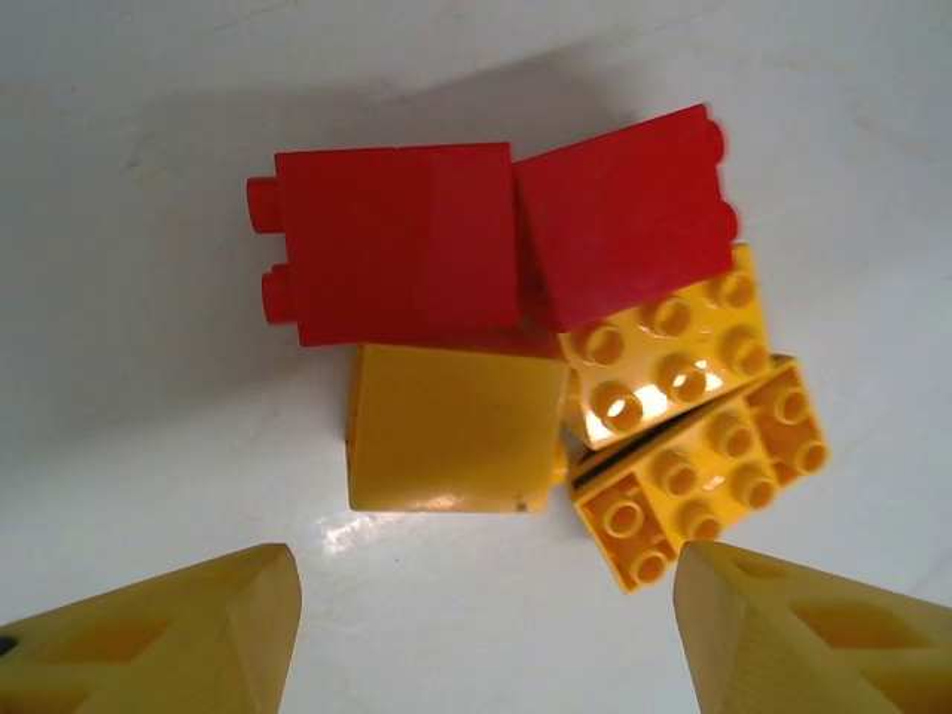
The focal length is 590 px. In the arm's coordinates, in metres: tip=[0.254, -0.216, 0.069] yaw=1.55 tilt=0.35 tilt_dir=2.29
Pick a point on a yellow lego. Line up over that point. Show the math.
Yellow lego: at (451, 430)
Going straight down, the gripper lands at: (460, 518)
Gap right in the picture ≈ 0.000 m
Gap up in the picture ≈ 0.018 m
Picture right, in the arm's axes = (cos(yaw), sin(yaw)) = (cos(1.55), sin(1.55)) = (0.021, 1.000)
Picture up, in the arm's axes = (-sin(yaw), cos(yaw)) = (-1.000, 0.021)
Move = gap right × picture right + gap up × picture up = 0.000 × (0.021, 1.000) + 0.018 × (-1.000, 0.021) = (-0.018, 0.000) m
New position = tip + move = (0.254, -0.216) + (-0.018, 0.000) = (0.236, -0.216) m
Length of the move = √((-0.018)² + 0.000²) = 0.018 m
Already lined up (within 0.02 m)? 0.018 < 0.02, so yes
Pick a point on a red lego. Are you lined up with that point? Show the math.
Red lego: at (626, 222)
Going straight down, the gripper lands at: (460, 518)
Gap right in the picture ≈ 0.032 m
Gap up in the picture ≈ 0.055 m
Picture right, in the arm's axes = (cos(yaw), sin(yaw)) = (cos(1.55), sin(1.55)) = (0.021, 1.000)
Picture up, in the arm's axes = (-sin(yaw), cos(yaw)) = (-1.000, 0.021)
Move = gap right × picture right + gap up × picture up = 0.032 × (0.021, 1.000) + 0.055 × (-1.000, 0.021) = (-0.054, 0.033) m
New position = tip + move = (0.254, -0.216) + (-0.054, 0.033) = (0.200, -0.183) m
Length of the move = √((-0.054)² + 0.033²) = 0.063 m
Lined up (within 0.02 m)? 0.063 ≥ 0.02, so no
